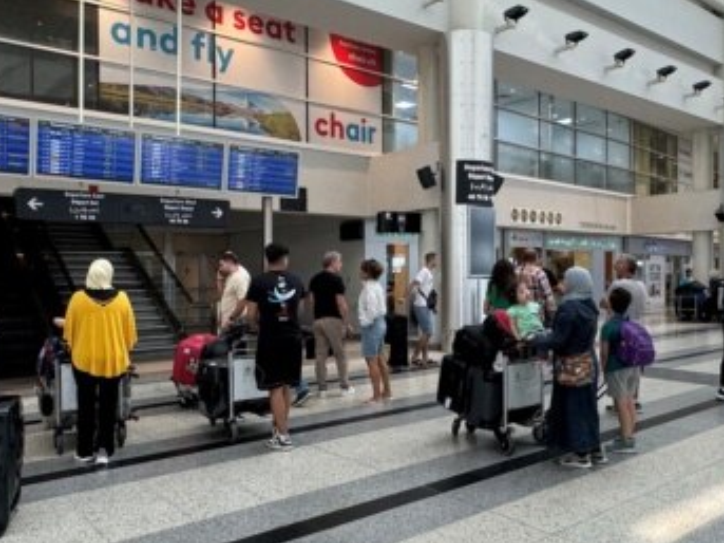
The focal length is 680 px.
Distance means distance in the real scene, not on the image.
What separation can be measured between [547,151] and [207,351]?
1336cm

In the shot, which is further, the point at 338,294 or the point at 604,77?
the point at 604,77

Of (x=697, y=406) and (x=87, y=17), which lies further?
(x=87, y=17)

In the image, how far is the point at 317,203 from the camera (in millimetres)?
12265

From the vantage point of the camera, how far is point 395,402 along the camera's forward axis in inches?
292

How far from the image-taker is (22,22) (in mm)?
12719

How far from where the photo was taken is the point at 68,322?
5281mm

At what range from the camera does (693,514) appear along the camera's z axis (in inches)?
146

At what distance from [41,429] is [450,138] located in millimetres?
6923

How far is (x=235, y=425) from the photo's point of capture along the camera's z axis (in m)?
6.25

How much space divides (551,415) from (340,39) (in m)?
11.5

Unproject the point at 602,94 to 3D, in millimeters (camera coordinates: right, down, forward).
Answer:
(5151, -3811, 13833)

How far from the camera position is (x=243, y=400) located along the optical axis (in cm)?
616

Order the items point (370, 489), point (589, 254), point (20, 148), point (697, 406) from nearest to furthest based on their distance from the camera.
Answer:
point (370, 489) → point (697, 406) → point (20, 148) → point (589, 254)

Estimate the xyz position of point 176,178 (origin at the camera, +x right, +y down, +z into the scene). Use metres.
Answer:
(-2.42, -1.26, 9.76)

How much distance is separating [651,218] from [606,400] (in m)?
12.4

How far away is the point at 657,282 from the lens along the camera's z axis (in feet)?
68.9

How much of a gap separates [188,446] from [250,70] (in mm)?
9323

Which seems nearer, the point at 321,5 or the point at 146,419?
the point at 146,419

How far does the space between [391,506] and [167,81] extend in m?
10.6

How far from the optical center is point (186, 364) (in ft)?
23.5

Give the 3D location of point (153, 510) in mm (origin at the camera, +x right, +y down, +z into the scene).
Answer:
(-1219, 1439, 4406)

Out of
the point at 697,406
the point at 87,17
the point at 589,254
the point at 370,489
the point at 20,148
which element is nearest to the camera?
the point at 370,489
